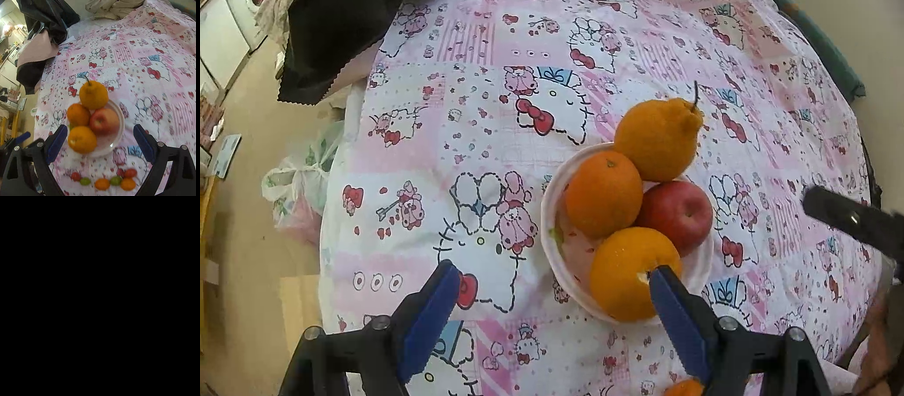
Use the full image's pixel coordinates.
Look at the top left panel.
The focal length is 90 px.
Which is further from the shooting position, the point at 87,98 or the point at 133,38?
the point at 133,38

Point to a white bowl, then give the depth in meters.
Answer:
(122, 120), 0.254 meters

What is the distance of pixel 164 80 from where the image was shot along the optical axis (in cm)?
26.0

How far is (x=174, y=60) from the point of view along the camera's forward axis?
0.273 m

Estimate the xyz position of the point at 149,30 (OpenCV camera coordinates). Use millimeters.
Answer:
(322, -428, 397)

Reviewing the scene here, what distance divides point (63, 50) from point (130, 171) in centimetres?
73.3

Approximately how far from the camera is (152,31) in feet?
1.265

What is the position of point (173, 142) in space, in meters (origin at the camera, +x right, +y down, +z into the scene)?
(0.220, 0.129, 0.178)

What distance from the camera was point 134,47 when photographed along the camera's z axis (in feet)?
1.207

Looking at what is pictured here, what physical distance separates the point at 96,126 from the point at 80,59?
367 millimetres

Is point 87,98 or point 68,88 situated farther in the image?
point 68,88

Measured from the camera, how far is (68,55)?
1.635 ft

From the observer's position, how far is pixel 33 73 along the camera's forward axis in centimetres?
43.2

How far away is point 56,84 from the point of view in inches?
16.97

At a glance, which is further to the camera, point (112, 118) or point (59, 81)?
point (59, 81)

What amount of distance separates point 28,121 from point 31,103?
311 millimetres

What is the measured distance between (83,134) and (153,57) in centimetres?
38.8

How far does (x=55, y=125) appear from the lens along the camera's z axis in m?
0.342
